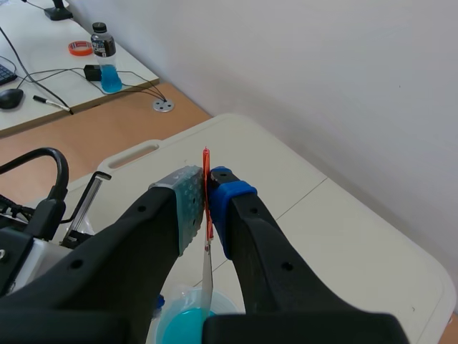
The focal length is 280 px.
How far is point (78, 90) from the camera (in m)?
0.971
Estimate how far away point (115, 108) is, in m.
0.952
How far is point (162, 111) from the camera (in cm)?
97.1
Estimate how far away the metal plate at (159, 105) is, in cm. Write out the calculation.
Actual size: about 7.2 cm
Edges: (153, 105), (174, 105)
Size in the image = 174 - 153 = 21 px
Depth = focal length * actual size / size in the image = 280 * 7.2 / 21 = 96.0 cm
